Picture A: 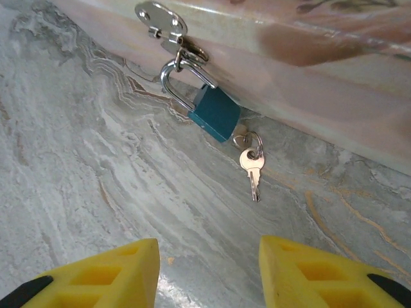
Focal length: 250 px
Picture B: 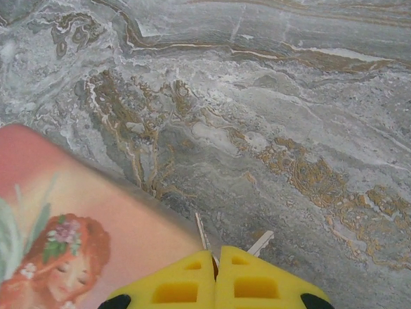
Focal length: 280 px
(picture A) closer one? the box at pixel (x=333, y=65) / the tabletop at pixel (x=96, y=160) box
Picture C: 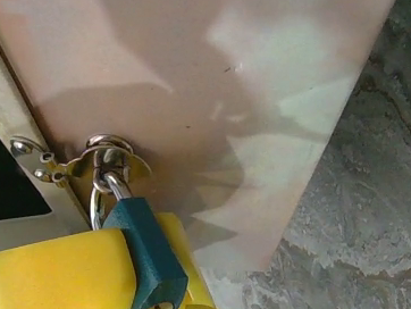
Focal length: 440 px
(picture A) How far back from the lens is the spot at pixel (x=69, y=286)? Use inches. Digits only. 2.4
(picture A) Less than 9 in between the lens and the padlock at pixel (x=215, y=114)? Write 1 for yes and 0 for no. 1
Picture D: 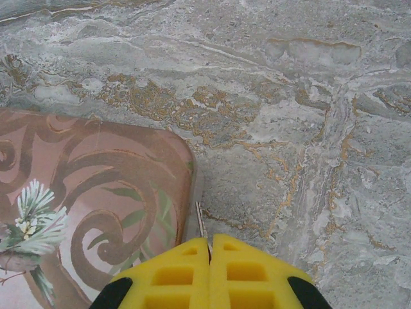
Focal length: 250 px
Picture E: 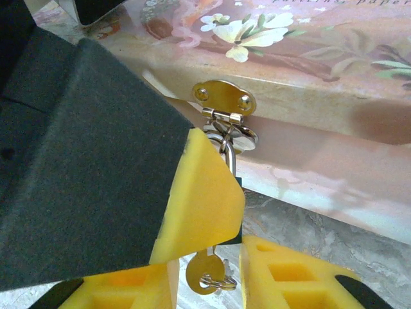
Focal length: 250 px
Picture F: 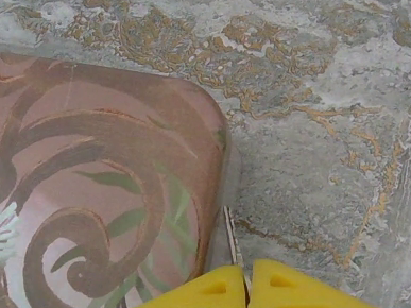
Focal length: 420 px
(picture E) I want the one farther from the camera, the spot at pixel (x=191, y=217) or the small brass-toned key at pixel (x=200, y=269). small brass-toned key at pixel (x=200, y=269)
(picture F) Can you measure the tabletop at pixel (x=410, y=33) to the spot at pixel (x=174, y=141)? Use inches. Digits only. 4.8
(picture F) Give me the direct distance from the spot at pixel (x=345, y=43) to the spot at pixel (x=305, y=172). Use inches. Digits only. 2.4
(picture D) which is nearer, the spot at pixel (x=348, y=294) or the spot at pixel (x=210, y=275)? spot at pixel (x=210, y=275)
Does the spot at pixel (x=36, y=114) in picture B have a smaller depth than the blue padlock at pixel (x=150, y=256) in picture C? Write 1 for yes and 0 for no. 0
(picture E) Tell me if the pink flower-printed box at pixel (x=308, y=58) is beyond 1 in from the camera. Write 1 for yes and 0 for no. 1
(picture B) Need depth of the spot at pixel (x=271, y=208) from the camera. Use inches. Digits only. 7.2
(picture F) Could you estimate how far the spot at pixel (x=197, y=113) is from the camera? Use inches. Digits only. 4.8
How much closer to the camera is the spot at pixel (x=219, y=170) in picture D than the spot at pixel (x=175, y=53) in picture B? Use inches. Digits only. 2.0
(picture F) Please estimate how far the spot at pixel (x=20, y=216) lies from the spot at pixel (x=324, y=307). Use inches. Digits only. 3.4
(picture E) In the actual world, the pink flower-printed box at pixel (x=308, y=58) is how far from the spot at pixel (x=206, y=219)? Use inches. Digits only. 2.2
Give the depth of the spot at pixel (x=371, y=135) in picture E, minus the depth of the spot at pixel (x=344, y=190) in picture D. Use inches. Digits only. -3.7
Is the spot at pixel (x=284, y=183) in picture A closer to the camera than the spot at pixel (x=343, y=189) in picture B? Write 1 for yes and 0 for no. 1
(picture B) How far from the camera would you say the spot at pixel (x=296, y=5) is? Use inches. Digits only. 8.7
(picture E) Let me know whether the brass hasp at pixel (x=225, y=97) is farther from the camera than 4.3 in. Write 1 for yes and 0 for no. 0
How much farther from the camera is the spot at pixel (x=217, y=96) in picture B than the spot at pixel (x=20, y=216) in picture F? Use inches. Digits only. 3.6
